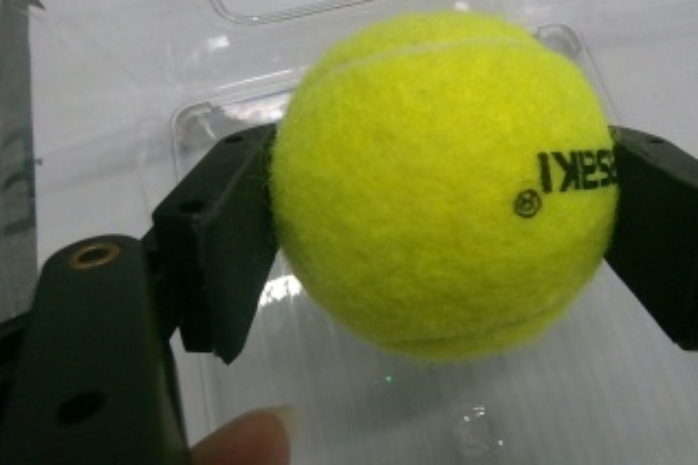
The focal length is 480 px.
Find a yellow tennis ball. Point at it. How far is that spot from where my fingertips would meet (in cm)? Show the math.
Where the fingertips would meet: pixel (428, 179), depth: about 10.8 cm
Yellow tennis ball: pixel (441, 186), depth: about 7.7 cm
Forward = object depth - fingertip depth = 7.7 - 10.8 = -3.1 cm
Right of the fingertips: about 0.1 cm
Down from the fingertips: about 0.2 cm
Distance = sqrt(forward^2 + right^2 + down^2) = sqrt((-3.1)^2 + 0.1^2 + 0.2^2) = 3.1 cm
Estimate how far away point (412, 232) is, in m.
0.078
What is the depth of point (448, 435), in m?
0.136
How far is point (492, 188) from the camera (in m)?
0.078
